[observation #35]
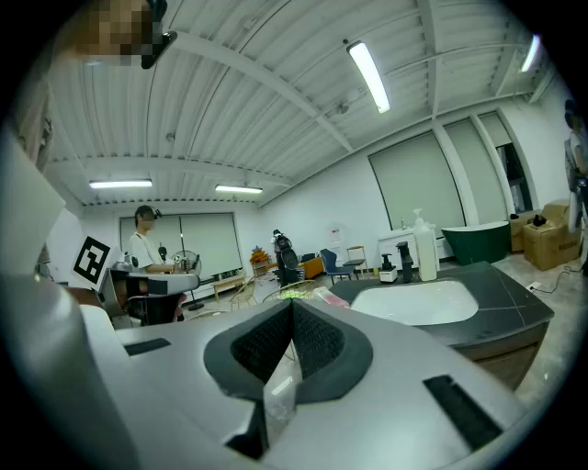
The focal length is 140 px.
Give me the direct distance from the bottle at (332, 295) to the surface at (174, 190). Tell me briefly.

About 4.12 m, straight-line.

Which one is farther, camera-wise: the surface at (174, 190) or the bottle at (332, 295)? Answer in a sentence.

The surface at (174, 190) is the farther one.

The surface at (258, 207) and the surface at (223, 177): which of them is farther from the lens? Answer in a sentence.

That's the surface at (258, 207).

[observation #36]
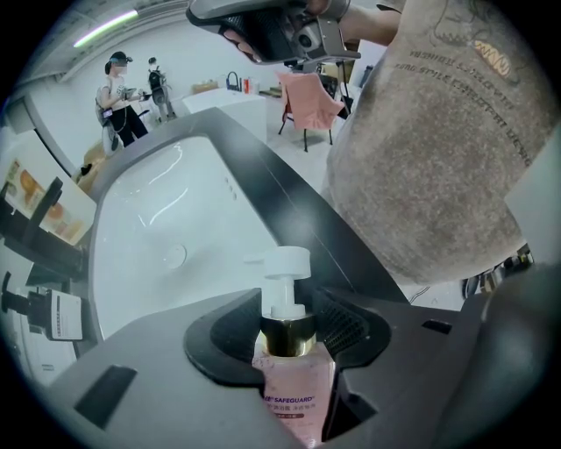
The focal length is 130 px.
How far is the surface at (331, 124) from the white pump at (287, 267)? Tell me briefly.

About 1.83 m.

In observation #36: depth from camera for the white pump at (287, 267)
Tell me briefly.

0.08 m from the camera.

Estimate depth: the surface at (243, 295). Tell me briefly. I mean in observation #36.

Maybe 0.08 m.

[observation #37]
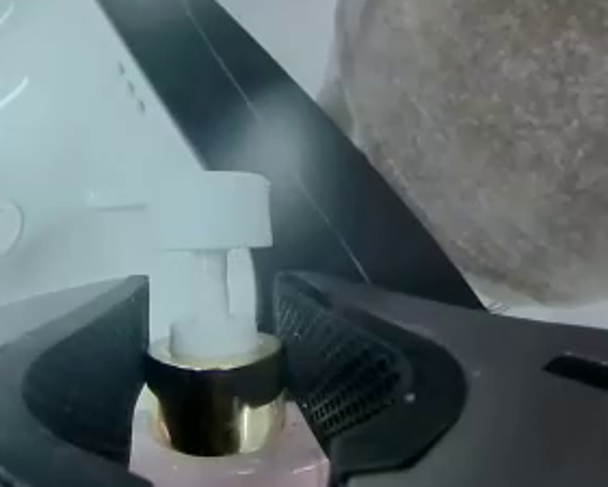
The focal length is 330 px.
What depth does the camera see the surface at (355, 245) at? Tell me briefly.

0.20 m, roughly.

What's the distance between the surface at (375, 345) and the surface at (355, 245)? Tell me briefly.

Roughly 0.13 m in a straight line.

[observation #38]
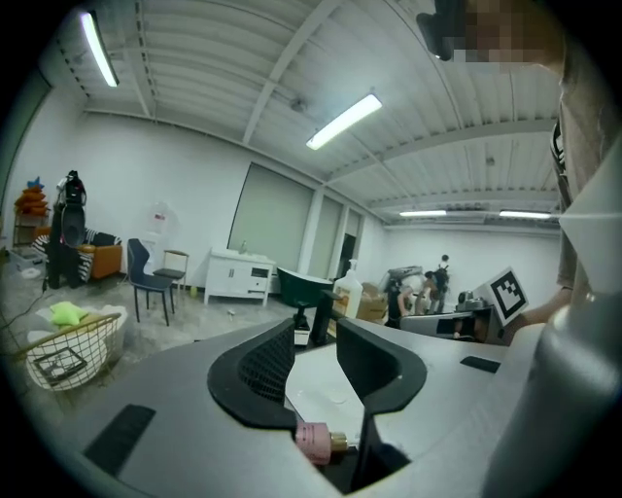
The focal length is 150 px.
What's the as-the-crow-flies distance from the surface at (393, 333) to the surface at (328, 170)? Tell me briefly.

Estimated: 3.59 m.

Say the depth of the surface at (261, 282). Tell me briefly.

About 2.34 m from the camera.

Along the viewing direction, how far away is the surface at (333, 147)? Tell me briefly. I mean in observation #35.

Around 2.84 m.

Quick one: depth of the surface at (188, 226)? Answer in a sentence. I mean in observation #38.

That's 1.97 m.

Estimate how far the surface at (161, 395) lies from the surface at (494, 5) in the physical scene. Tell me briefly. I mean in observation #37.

0.23 m or so.

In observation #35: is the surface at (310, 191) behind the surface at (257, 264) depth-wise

no

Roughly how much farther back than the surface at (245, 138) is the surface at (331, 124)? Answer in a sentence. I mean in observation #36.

My estimate is 1.09 m.

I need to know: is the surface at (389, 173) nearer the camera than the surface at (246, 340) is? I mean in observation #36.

no

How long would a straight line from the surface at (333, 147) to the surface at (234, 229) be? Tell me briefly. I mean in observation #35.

Estimated: 3.96 m.

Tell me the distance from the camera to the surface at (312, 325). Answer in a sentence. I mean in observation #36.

The depth is 0.08 m.

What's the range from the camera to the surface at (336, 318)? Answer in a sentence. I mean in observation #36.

It's roughly 0.07 m from the lens.

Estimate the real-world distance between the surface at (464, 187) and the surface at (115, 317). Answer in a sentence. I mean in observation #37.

It comes to 0.21 m.

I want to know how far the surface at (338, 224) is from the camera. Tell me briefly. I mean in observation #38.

Estimated at 4.12 m.

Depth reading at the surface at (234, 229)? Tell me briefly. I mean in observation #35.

Looks like 4.65 m.

